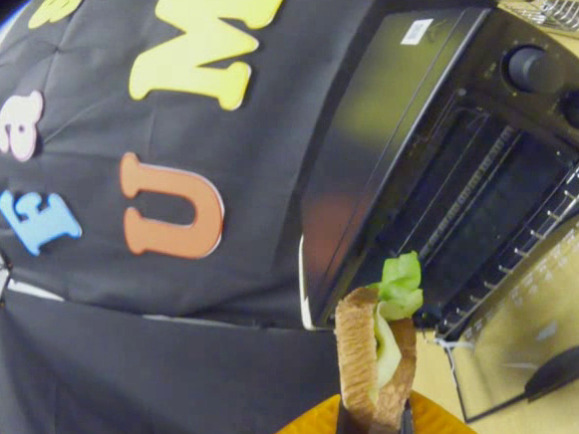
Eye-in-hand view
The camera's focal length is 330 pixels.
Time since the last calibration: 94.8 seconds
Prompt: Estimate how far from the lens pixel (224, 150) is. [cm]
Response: About 68.8 centimetres.

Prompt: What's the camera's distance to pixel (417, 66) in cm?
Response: About 17.5 centimetres.

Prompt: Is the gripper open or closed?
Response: It is closed around a sandwich.

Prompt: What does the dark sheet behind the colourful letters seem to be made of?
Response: Fabric

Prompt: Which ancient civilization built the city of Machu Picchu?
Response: The Inca civilization built Machu Picchu.

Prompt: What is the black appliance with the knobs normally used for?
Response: Toasting or baking food

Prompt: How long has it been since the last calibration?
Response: 94.8 seconds

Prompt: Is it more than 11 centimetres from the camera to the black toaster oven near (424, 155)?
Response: Yes.

